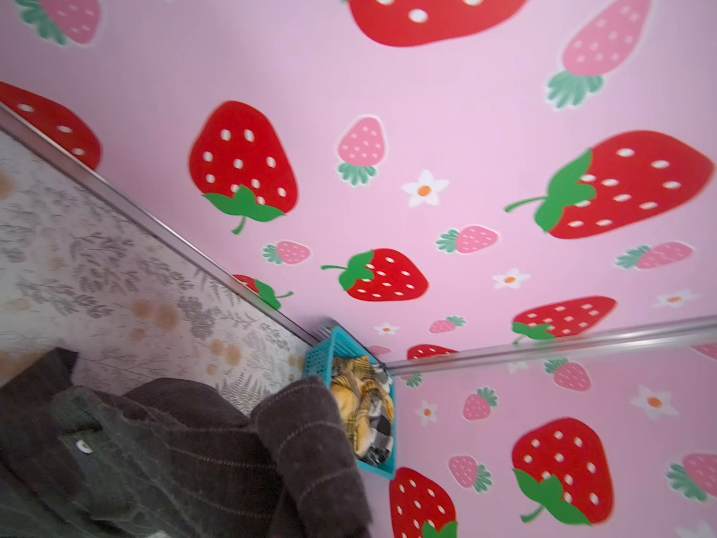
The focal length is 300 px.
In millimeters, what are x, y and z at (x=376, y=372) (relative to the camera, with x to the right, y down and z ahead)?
(42, 271, 844)

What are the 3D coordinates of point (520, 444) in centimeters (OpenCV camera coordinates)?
(36.2, 37.5, 72.7)

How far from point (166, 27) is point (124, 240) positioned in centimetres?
28.5

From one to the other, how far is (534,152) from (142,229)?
23.23 inches

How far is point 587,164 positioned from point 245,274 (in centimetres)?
58.4

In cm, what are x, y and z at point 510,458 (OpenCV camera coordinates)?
(33.8, 40.3, 72.1)

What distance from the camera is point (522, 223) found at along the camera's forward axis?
0.517m

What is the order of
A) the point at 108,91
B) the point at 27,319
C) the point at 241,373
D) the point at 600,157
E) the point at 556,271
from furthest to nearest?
the point at 556,271, the point at 241,373, the point at 600,157, the point at 108,91, the point at 27,319

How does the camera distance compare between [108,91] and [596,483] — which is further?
[596,483]

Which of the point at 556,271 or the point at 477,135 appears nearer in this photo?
the point at 477,135

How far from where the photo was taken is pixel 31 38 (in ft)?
1.002

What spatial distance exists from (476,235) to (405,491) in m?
0.633

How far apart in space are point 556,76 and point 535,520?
0.742 m

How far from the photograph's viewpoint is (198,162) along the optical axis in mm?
430

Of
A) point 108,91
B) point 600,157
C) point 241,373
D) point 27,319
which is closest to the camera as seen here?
point 27,319

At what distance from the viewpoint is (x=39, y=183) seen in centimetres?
35.4

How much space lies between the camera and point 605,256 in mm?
570

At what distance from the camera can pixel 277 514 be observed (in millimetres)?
74

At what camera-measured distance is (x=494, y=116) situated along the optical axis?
0.393m

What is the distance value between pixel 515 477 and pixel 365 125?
0.750 metres

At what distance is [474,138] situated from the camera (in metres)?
0.413

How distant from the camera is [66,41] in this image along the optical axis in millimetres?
311
